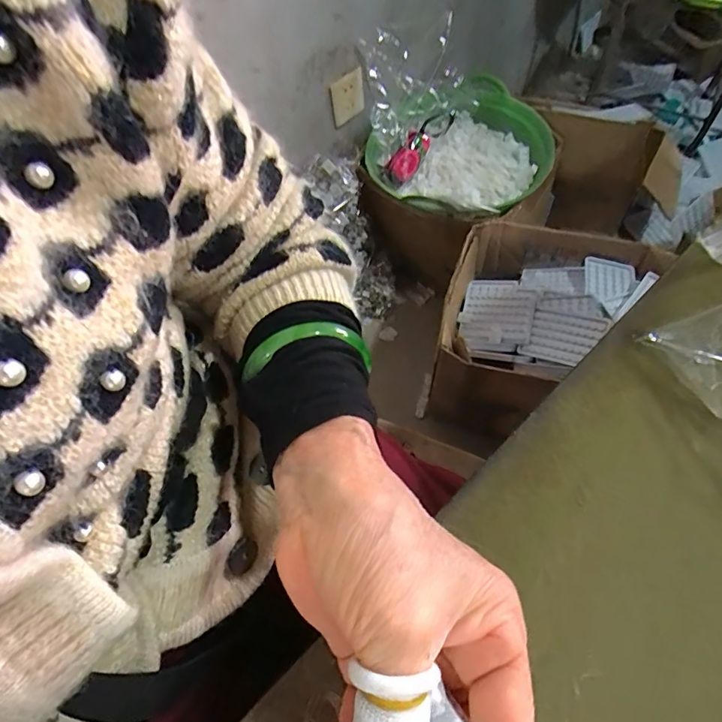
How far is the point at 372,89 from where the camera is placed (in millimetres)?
934

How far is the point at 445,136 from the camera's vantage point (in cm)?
103.4

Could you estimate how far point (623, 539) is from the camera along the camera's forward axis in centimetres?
23.7

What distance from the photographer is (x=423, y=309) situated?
3.851 ft

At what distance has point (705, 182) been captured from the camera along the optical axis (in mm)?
1257

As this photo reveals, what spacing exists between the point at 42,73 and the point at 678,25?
1470 millimetres

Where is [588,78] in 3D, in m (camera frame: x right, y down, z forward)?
(0.696, -0.867, 1.410)

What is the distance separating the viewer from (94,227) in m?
0.17

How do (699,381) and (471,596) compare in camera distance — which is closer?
(471,596)

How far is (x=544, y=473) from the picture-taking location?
25.6cm

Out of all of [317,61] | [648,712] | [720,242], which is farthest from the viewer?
[317,61]

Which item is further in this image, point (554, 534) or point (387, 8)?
point (387, 8)

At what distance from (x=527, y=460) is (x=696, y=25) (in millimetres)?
1324

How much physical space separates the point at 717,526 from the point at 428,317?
3.127ft

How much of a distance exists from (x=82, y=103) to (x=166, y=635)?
0.26m

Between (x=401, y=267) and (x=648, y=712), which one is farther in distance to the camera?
(x=401, y=267)

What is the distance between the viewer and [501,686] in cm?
15.3

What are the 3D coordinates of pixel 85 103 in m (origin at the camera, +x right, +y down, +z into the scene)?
(-0.086, -0.080, 0.143)

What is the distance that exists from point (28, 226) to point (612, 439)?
0.29 meters

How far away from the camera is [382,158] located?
1.01 metres

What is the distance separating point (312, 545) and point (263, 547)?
0.15 m

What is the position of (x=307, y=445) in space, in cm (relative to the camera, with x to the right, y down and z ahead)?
(-2.3, 3.7, 19.9)

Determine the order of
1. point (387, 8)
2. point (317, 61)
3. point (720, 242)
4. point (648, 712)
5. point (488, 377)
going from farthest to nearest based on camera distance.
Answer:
point (387, 8)
point (317, 61)
point (488, 377)
point (720, 242)
point (648, 712)
